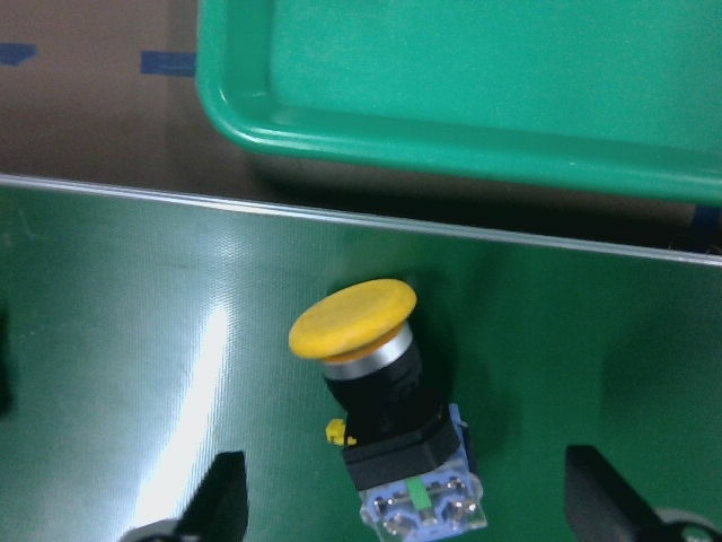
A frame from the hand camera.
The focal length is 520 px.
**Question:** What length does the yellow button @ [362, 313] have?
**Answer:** ~41 millimetres

